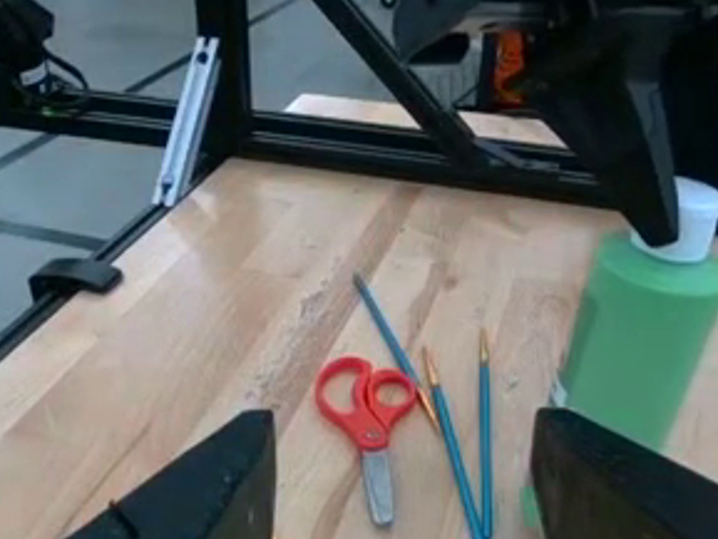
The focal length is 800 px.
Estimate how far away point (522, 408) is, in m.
0.445
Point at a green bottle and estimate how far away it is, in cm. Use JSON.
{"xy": [654, 286], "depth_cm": 28.0}
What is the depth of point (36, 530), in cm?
37.4
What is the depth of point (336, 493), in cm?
39.3
